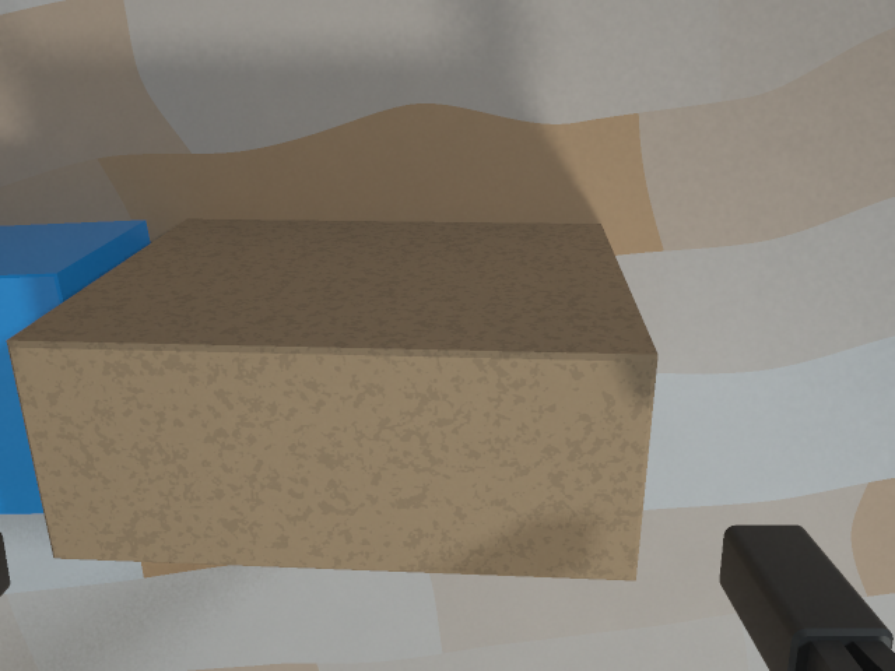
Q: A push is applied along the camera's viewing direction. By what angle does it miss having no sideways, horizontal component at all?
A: 22 deg
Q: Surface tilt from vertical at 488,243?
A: 0 deg
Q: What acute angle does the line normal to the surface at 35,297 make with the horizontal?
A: 90 deg
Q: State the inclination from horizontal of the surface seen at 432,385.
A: 0 deg
